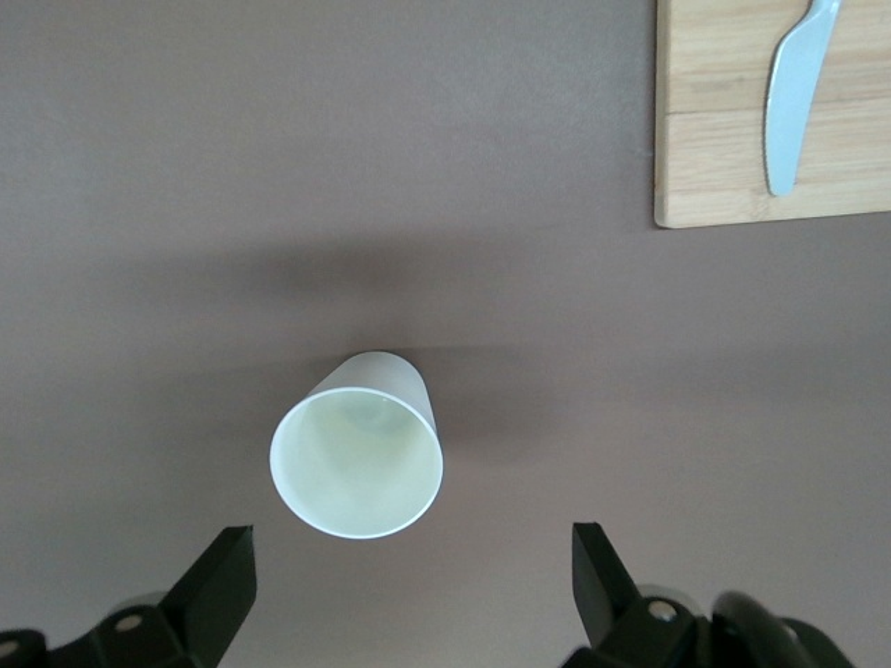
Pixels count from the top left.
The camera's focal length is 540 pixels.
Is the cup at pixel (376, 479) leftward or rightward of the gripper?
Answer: left
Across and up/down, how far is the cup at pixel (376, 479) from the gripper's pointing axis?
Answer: 2.5 cm to the left, then 2.7 cm down
